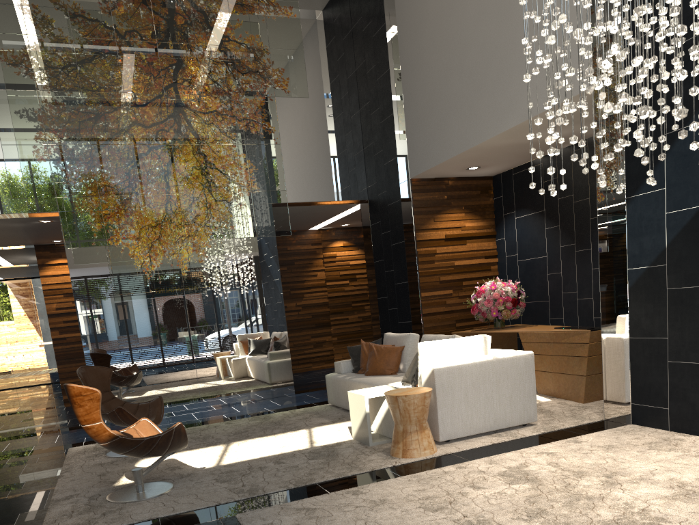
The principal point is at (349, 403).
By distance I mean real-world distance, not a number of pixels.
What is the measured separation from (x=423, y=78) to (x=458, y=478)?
17.7ft

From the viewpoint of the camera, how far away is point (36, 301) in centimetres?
1552

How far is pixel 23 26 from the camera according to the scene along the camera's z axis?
6.36 m

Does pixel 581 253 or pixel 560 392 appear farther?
pixel 581 253

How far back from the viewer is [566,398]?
6334 mm

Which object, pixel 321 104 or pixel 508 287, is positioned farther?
pixel 321 104

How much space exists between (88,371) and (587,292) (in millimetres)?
5657

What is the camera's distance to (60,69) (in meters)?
6.54

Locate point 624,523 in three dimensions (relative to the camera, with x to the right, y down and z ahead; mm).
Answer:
(1416, 615, 3027)

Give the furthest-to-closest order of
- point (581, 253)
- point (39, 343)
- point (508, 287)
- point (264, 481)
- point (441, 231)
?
point (39, 343) > point (441, 231) > point (508, 287) > point (581, 253) > point (264, 481)

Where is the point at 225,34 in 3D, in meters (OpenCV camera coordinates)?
(-1.50, -4.47, 7.14)

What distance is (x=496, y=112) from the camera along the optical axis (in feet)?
19.6

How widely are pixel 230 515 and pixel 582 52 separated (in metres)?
3.26

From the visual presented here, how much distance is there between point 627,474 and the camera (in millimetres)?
3778

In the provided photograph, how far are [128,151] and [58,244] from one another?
4.04 metres

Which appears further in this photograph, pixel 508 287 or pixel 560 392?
pixel 508 287

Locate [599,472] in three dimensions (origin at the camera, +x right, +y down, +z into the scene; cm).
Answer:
(165, 45, 387)

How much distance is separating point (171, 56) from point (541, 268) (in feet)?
17.0

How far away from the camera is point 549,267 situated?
24.5ft

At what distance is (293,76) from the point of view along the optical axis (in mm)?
7498

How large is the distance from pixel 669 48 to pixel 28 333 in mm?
16155

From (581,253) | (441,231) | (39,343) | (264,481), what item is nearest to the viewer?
(264,481)

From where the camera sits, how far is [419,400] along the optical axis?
4627 mm
